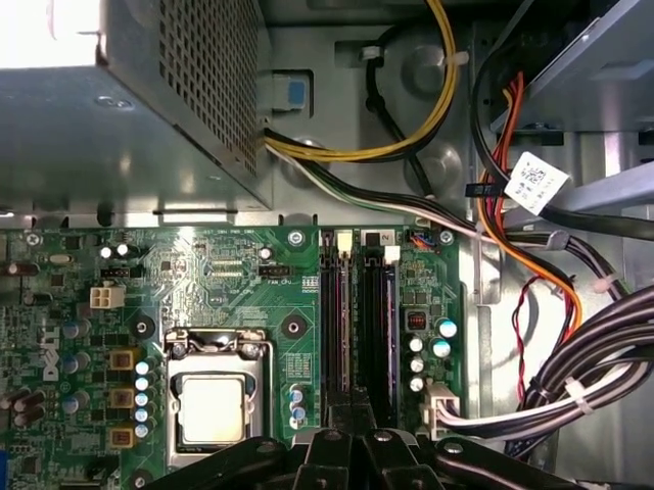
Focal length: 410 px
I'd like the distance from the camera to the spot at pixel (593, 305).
20.9cm.
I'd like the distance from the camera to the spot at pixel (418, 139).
17.0cm.
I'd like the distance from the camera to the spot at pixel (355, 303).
19.0cm.
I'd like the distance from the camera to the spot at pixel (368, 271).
19.0cm.
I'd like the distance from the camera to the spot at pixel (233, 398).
18.9cm.
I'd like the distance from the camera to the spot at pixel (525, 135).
20.0cm.
